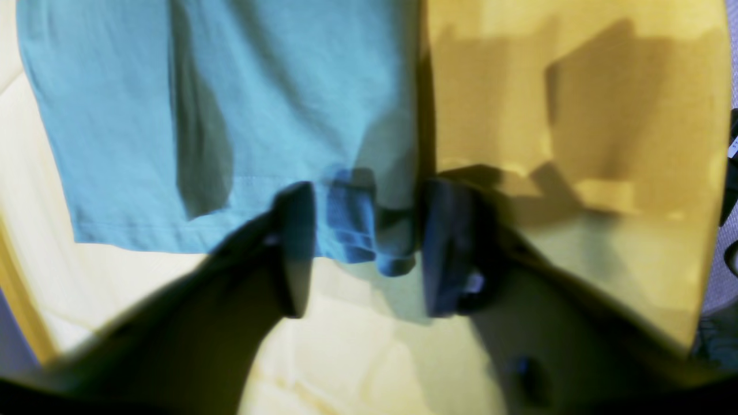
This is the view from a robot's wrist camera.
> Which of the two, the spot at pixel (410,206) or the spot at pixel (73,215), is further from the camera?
spot at pixel (73,215)
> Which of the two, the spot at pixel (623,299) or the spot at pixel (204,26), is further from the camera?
spot at pixel (204,26)
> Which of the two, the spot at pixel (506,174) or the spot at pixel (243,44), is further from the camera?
spot at pixel (243,44)
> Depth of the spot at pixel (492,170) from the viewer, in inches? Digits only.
4.4
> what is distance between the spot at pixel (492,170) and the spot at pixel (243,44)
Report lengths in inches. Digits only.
4.5
